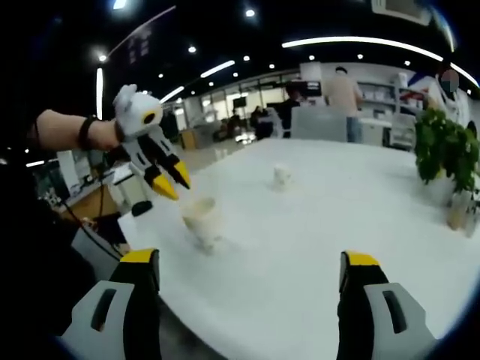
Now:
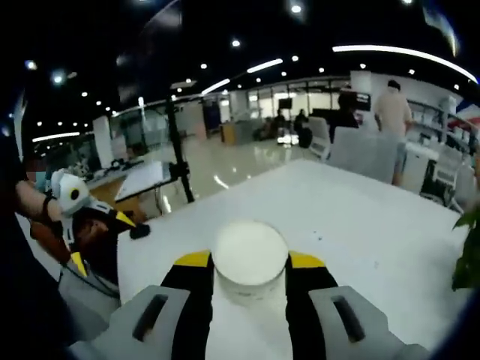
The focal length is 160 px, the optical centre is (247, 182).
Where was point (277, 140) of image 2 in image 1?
[236, 139]
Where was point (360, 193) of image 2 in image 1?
[321, 150]
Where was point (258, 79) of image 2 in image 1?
[211, 83]
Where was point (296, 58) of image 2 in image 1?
[247, 57]
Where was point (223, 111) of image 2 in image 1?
[179, 119]
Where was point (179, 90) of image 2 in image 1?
hidden
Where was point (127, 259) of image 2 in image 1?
[134, 232]
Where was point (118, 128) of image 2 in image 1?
[80, 152]
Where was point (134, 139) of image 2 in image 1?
[96, 160]
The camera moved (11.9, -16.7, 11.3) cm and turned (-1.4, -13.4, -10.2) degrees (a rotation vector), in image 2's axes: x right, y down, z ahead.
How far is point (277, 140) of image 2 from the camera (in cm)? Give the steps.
Match in image 1: (236, 139)
Lens distortion: small
Corrected for the turn = (236, 139) rotated by (1.4, 13.4, 10.2) degrees = (282, 136)
Shift in x = 282 − 277 = 5 px, too small to triangulate
Estimated depth ≈ 531.7 cm
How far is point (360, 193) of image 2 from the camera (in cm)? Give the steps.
Match in image 1: (321, 150)
Lens distortion: too large to triangulate
Estimated depth ≈ 60.6 cm
